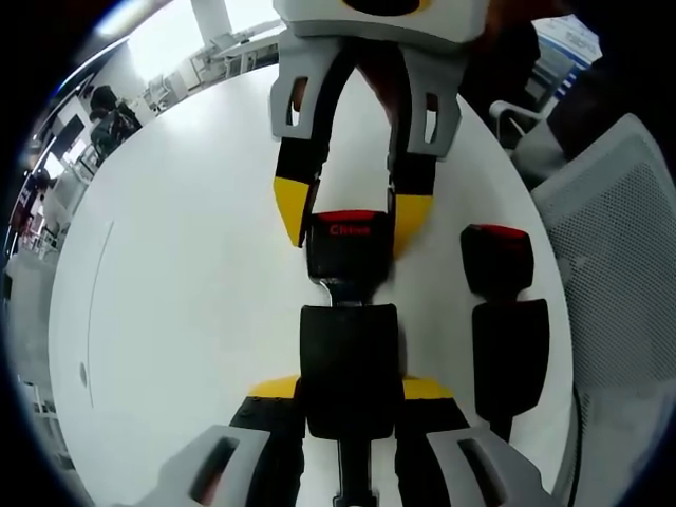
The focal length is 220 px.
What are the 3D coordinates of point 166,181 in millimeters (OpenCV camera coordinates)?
(-234, -112, 203)

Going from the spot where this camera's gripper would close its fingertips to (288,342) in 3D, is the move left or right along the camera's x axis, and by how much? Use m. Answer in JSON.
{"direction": "left", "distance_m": 0.041}

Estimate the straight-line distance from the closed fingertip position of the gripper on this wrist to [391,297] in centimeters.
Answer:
5.4

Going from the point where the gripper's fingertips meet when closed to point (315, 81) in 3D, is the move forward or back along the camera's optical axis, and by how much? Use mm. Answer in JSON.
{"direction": "back", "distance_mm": 36}

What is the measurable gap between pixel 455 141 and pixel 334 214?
17.8 centimetres

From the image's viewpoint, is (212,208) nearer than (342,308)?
No

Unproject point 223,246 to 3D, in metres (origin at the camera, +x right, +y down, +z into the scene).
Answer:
(-0.101, -0.017, 0.163)

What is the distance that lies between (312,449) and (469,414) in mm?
108

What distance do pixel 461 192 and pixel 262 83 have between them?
0.381 meters

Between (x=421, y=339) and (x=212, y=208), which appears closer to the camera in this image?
(x=421, y=339)

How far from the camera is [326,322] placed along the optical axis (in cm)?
10.6

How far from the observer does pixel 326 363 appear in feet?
0.328

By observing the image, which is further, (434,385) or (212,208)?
(212,208)

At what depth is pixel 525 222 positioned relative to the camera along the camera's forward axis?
15.9 centimetres

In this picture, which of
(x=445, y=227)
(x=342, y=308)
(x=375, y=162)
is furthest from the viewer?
(x=375, y=162)

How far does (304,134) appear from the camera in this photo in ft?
0.319

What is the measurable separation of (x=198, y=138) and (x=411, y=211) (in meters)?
0.314

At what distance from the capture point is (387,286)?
5.74 inches

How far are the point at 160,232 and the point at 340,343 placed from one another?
22.1 centimetres

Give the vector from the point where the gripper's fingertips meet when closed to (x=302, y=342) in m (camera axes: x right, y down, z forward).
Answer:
(-0.025, -0.022, -0.011)

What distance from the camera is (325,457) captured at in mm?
107

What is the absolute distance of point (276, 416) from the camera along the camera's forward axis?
0.214ft

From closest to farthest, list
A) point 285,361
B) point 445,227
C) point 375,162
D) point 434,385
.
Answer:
point 434,385
point 285,361
point 445,227
point 375,162

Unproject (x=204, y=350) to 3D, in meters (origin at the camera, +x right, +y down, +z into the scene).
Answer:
(-0.106, 0.061, 0.135)

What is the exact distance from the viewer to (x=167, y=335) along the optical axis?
5.44 inches

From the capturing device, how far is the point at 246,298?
14.7cm

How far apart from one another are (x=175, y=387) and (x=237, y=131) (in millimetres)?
288
